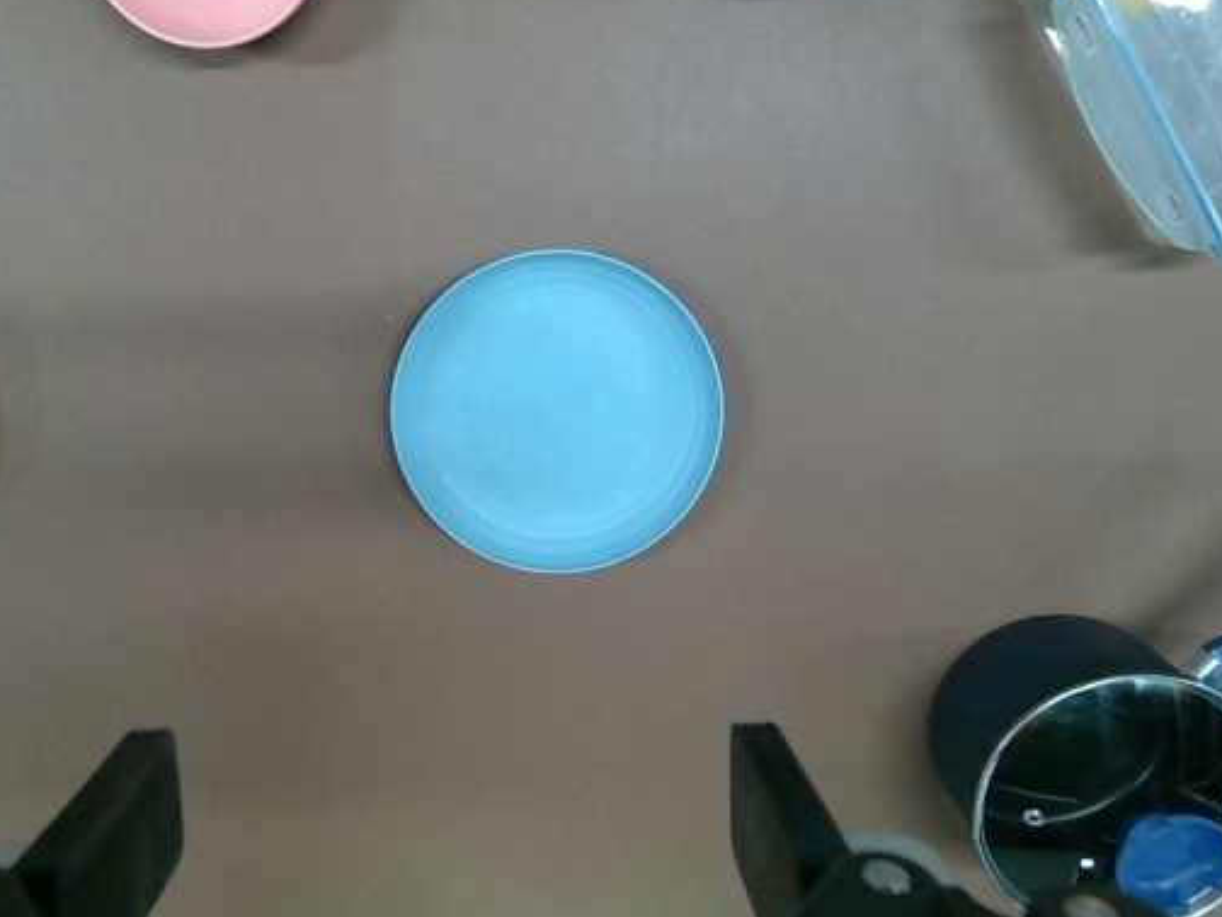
I'd like to know the width of the blue plate at (558, 391). Answer in centimetres. A rough figure will do. 20
